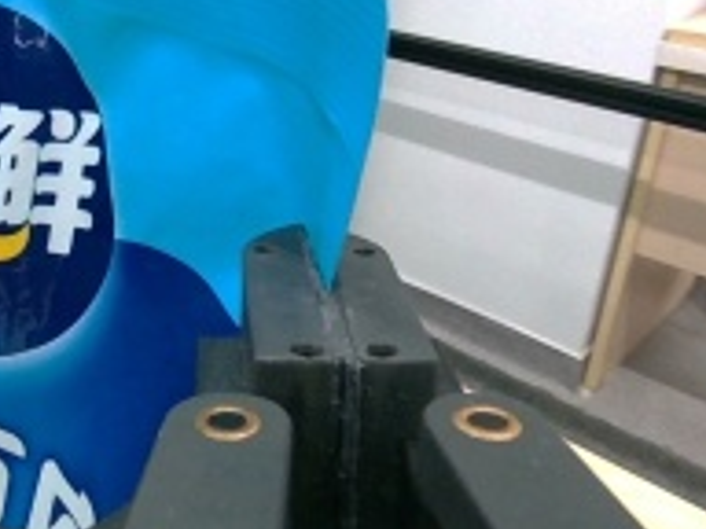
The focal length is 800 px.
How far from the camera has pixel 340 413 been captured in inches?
3.23

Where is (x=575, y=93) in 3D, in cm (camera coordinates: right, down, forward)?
(30.8, -24.2, 117.5)

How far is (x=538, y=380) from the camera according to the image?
1727 millimetres

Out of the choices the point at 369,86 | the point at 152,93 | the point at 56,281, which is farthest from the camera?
the point at 56,281

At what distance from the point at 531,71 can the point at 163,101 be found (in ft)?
3.731

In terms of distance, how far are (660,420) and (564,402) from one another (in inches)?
6.89

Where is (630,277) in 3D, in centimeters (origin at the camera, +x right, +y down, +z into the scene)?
(52.3, 2.3, 162.1)

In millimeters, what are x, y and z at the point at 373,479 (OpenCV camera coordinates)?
(2, 22, 83)

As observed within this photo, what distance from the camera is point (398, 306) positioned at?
0.095 meters

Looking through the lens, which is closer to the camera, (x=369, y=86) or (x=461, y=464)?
(x=461, y=464)

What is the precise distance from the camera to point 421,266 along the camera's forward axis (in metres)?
1.849

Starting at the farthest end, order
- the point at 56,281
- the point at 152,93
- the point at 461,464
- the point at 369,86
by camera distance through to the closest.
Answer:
the point at 56,281, the point at 152,93, the point at 369,86, the point at 461,464

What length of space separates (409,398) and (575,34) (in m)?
1.492

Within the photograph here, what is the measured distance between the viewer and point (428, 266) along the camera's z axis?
6.019ft

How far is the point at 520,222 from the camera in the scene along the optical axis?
1659 mm

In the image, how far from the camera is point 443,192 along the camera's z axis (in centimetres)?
174.6

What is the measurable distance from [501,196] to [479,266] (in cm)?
17.0

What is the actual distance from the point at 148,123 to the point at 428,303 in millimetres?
1742

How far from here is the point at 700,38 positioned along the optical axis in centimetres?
136.0

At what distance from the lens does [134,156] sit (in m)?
0.146

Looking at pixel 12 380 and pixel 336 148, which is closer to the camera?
pixel 336 148

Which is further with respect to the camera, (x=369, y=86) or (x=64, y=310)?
(x=64, y=310)

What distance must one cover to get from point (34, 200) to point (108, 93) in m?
0.030
